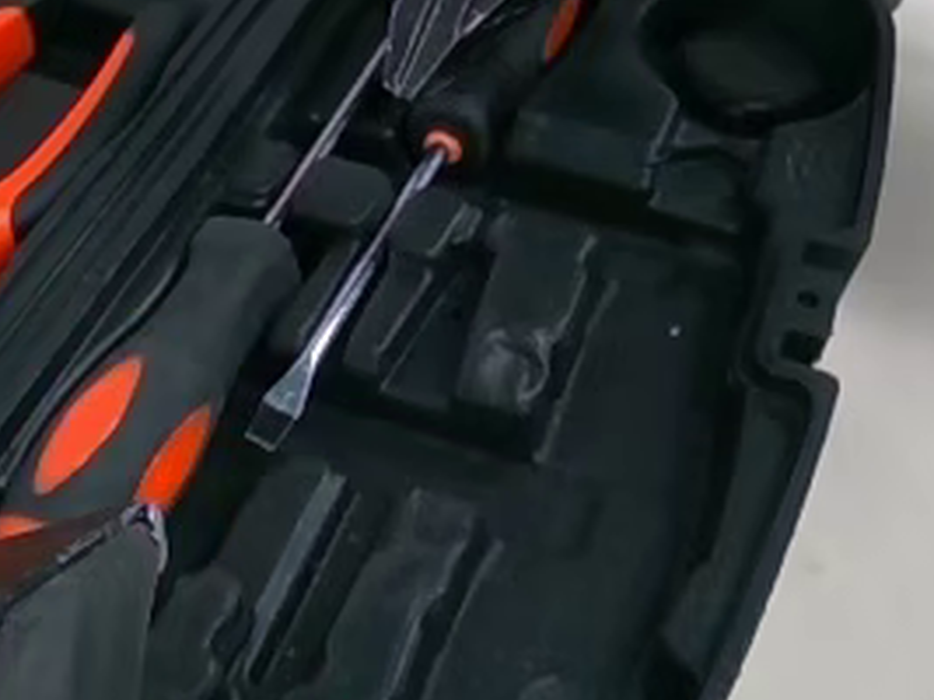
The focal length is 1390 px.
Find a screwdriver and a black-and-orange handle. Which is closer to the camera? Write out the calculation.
Screwdriver: at (460, 124), depth ≈ 30.6 cm
Black-and-orange handle: at (124, 442), depth ≈ 23.9 cm
Comparison: 23.9 < 30.6
Closer to the camera: black-and-orange handle
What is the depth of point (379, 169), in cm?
29.3
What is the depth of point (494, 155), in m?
0.310
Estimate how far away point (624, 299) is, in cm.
29.6
